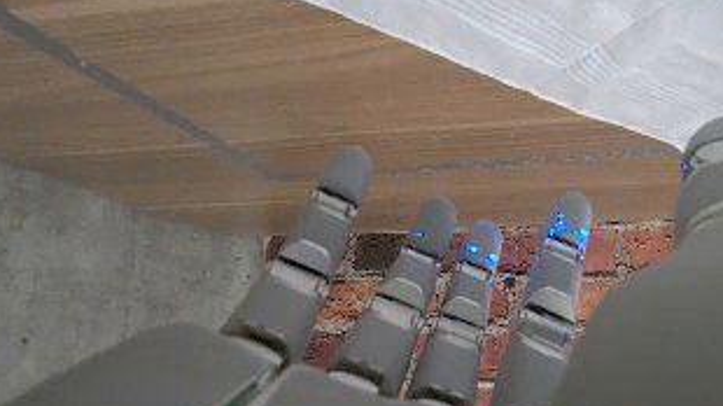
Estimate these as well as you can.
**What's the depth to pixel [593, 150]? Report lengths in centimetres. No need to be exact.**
~43 centimetres

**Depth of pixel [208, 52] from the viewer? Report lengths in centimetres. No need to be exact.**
~35 centimetres

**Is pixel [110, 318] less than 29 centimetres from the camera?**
no

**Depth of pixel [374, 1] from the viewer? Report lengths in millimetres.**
~281 millimetres

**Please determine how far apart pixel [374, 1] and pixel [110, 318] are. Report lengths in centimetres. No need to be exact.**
~53 centimetres

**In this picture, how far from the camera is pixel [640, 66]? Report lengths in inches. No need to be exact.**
~12 inches

